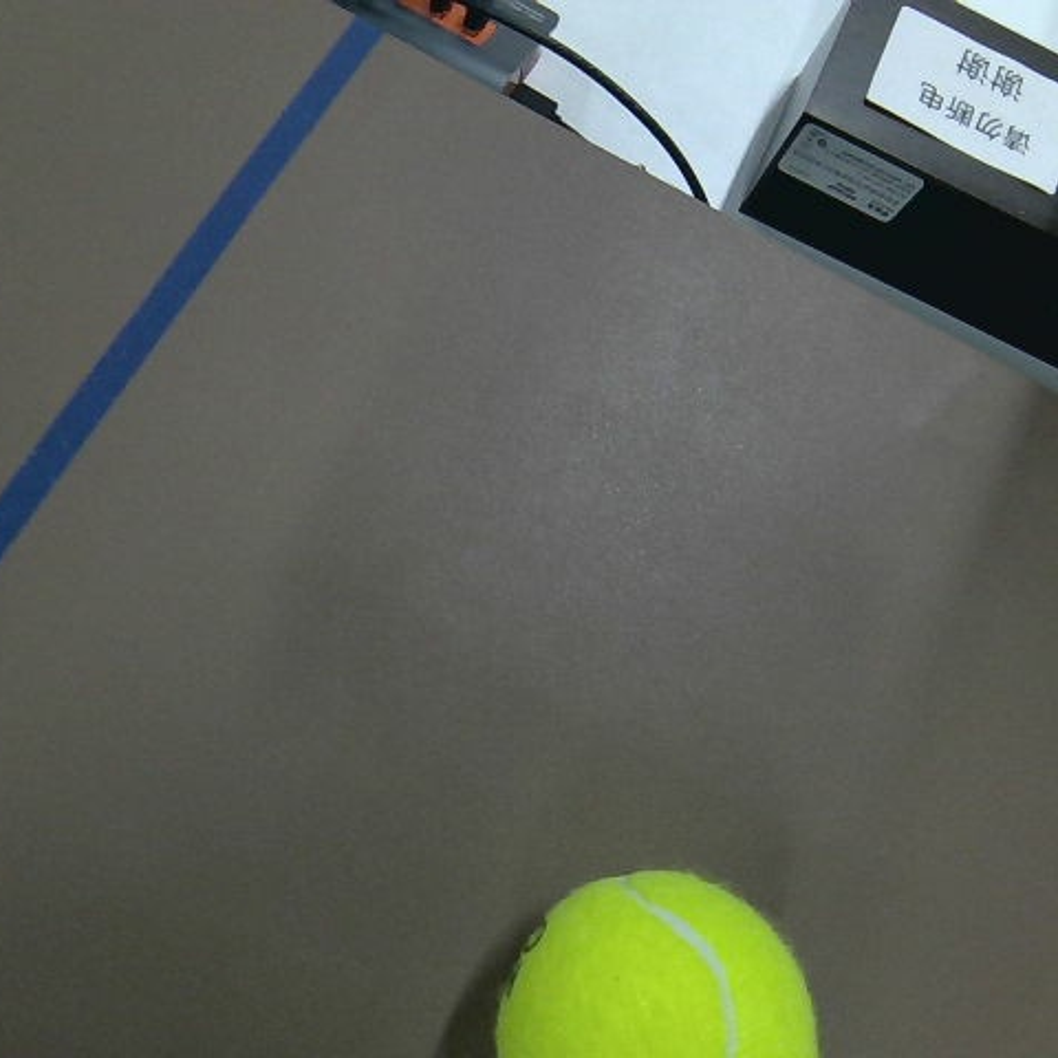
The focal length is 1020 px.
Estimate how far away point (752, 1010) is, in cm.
20.0
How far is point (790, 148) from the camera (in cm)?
39.0
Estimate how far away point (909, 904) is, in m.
0.271
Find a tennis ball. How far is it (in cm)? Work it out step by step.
Location: (651, 964)
Edges: (519, 964), (796, 964)
Size in pixels = 796 − 519 = 277 px
Actual size ≈ 5.9 cm
Depth = focal length × actual size ÷ size in pixels = 1020 × 5.9 ÷ 277 = 21.7 cm
